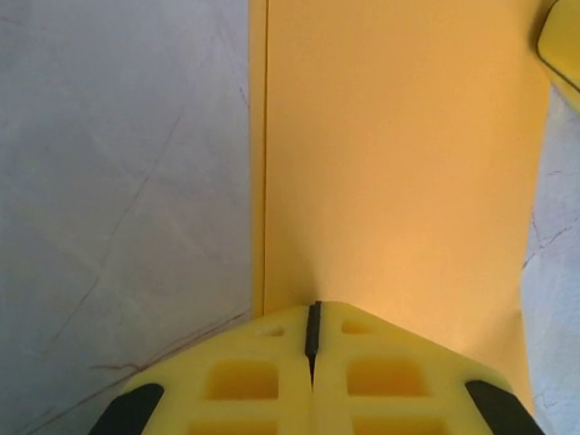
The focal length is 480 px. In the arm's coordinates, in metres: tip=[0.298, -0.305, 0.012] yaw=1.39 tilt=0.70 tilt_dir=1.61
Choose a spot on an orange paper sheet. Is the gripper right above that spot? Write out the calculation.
Orange paper sheet: pixel (401, 88)
Where the gripper would land: (307, 327)
Gap right in the image ≈ 0.023 m
Gap up in the image ≈ 0.045 m
Image right, in the arm's axes = (cos(yaw), sin(yaw)) = (cos(1.39), sin(1.39)) = (0.180, 0.984)
Image up, in the arm's axes = (-sin(yaw), cos(yaw)) = (-0.984, 0.180)
Move = gap right * image right + gap up * image up = 0.023 * (0.180, 0.984) + 0.045 * (-0.984, 0.180) = (-0.040, 0.031) m
Goal = tip + move = (0.298, -0.305) + (-0.040, 0.031) = (0.258, -0.274) m
Length of the move = sqrt((-0.040)^2 + 0.031^2) = 0.051 m
Lined up (within 0.02 m)? 0.051 >= 0.02, so no
